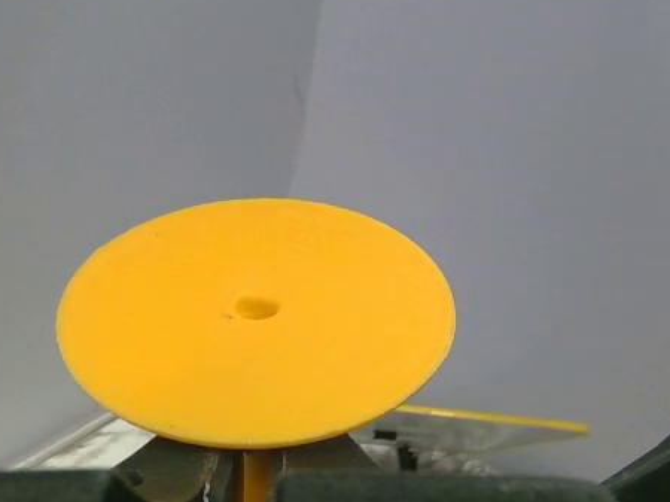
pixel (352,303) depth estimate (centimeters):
11.3
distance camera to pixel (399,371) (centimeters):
9.8
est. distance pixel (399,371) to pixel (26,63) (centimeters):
50.6
